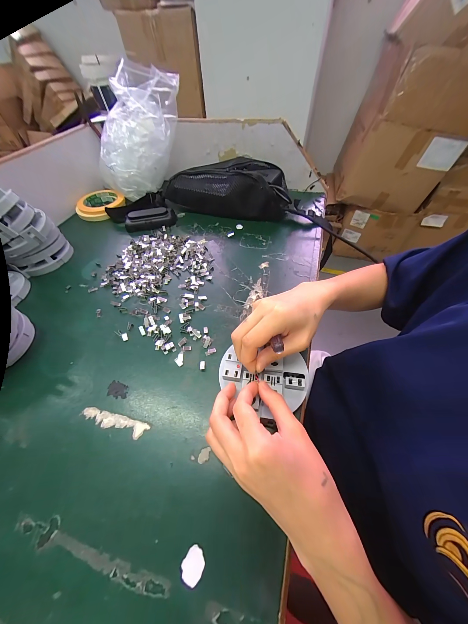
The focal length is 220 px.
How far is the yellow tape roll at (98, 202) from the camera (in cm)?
52.7
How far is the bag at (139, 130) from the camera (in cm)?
49.4
